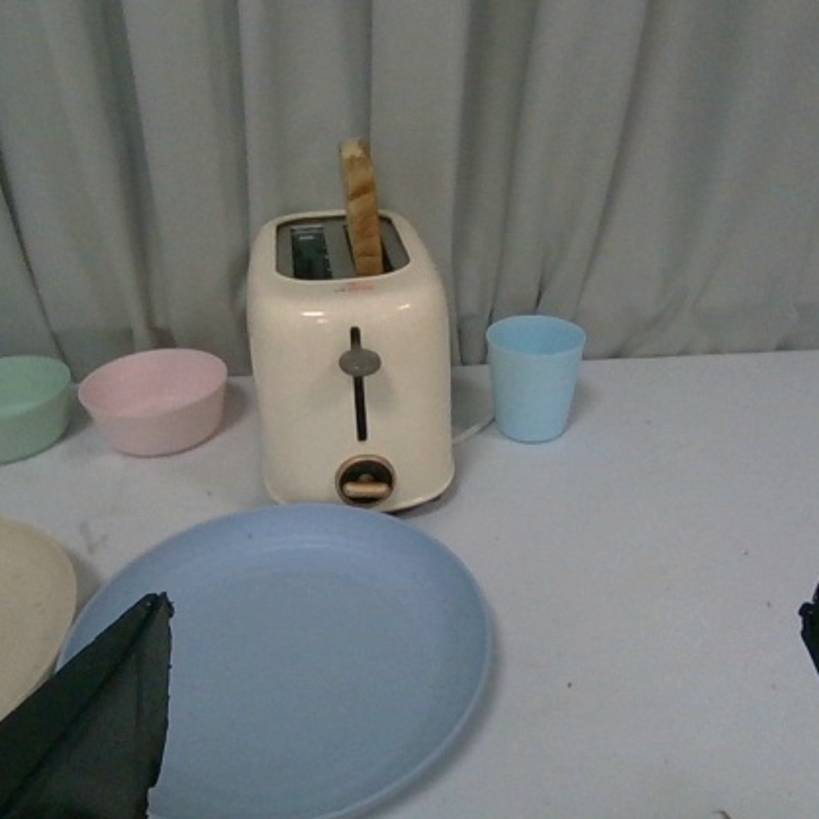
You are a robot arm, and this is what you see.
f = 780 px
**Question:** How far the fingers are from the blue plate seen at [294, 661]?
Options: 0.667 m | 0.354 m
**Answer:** 0.354 m

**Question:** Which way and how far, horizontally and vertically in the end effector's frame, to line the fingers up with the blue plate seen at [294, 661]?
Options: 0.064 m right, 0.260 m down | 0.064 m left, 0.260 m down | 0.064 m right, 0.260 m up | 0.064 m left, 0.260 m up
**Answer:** 0.064 m left, 0.260 m down

